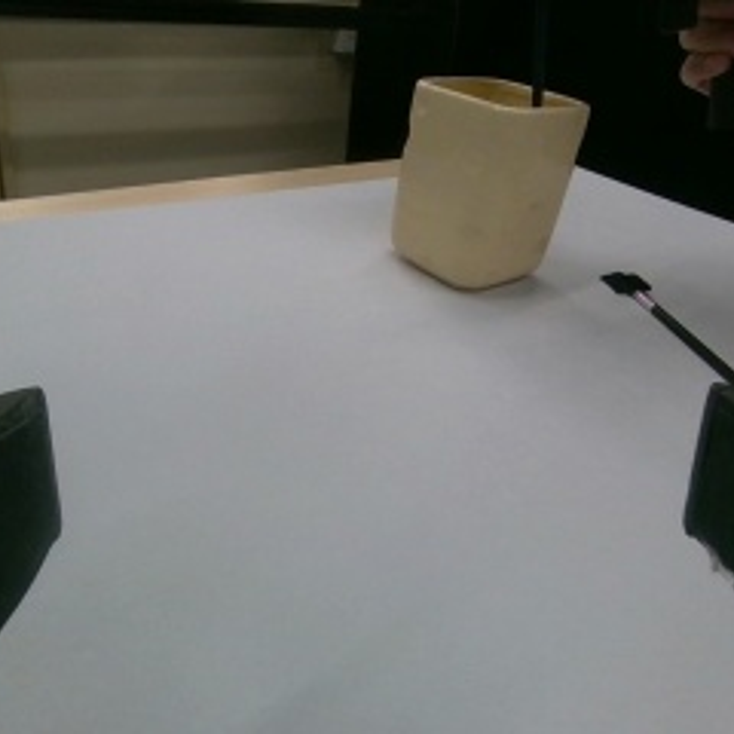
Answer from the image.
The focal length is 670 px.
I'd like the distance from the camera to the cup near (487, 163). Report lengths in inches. About 14.3 in from the camera.
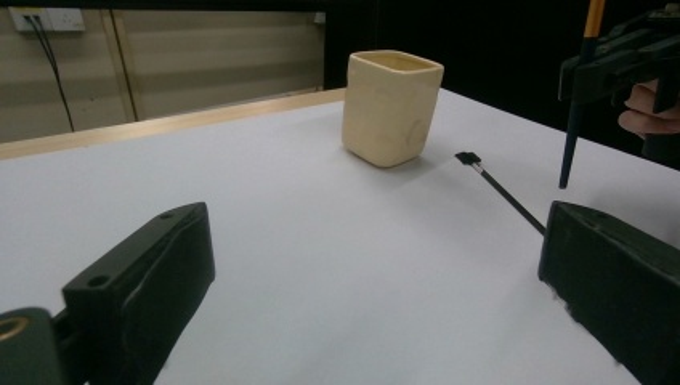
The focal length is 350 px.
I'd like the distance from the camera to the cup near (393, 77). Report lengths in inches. About 13.1 in from the camera.
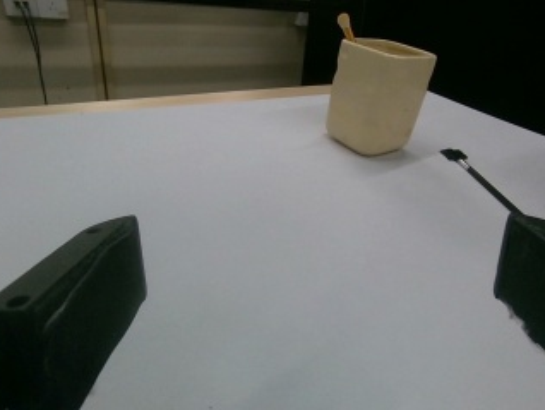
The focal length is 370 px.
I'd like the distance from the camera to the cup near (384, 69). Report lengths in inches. About 14.3 in from the camera.
